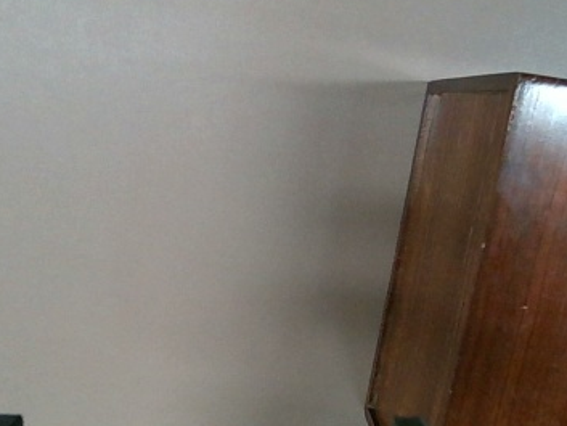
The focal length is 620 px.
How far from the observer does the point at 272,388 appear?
66.1 centimetres

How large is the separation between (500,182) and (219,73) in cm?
30.1

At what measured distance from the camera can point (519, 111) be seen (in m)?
0.407

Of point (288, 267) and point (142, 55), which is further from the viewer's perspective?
point (288, 267)

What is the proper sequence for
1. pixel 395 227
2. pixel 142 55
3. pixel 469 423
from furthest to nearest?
1. pixel 395 227
2. pixel 142 55
3. pixel 469 423

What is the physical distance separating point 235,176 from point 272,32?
0.143 meters

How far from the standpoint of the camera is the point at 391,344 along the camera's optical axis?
2.013ft

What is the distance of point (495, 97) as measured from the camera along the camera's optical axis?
0.437 meters

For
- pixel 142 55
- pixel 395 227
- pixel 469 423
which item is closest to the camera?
pixel 469 423

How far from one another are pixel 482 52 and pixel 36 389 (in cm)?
57.3

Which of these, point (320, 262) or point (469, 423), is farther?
point (320, 262)

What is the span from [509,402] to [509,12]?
367 mm

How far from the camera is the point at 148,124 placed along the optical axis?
0.609m

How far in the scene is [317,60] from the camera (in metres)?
0.605

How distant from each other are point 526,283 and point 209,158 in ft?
1.049

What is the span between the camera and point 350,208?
631 millimetres

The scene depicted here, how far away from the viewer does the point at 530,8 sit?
60.5 centimetres

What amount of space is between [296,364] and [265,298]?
0.260ft

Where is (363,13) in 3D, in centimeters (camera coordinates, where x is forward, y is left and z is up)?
(59.9, -7.6, 19.0)

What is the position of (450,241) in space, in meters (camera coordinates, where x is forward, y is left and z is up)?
(0.485, -0.127, -0.022)

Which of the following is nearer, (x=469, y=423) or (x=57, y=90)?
(x=469, y=423)

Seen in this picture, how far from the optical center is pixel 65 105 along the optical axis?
602mm

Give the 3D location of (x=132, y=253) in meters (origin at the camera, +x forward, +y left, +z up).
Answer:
(0.630, 0.155, -0.041)
